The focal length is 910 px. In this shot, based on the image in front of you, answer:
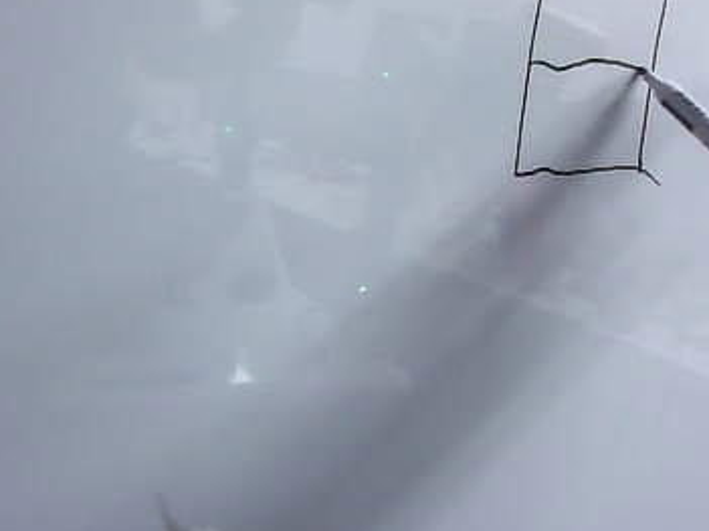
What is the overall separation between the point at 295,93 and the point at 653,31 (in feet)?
0.781

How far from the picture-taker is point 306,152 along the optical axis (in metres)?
0.485

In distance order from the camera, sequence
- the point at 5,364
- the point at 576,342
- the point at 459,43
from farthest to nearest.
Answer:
the point at 576,342, the point at 459,43, the point at 5,364

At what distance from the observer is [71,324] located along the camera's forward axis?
1.492 feet

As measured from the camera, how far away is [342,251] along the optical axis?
510 mm

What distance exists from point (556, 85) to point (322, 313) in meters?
0.195

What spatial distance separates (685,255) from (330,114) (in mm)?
284

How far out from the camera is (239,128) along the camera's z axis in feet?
1.523

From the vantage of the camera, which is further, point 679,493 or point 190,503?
point 679,493

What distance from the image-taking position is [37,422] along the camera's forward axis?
0.462m

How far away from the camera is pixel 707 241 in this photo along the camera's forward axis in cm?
63.1

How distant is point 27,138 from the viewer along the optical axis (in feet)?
1.382

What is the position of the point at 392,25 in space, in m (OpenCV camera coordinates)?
(0.021, -0.129, 0.487)

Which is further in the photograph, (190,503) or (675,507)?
(675,507)

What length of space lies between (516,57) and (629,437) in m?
0.282

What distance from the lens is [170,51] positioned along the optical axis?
438 mm

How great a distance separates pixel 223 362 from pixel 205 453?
5.3 cm

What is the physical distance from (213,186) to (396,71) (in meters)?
0.119

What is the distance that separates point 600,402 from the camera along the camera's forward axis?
625mm

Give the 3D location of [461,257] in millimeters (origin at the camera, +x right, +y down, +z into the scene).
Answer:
(64, -5, 547)

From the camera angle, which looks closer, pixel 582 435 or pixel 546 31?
pixel 546 31

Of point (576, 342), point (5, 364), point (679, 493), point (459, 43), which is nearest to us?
point (5, 364)

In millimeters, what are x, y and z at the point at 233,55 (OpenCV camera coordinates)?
(-61, -105, 453)
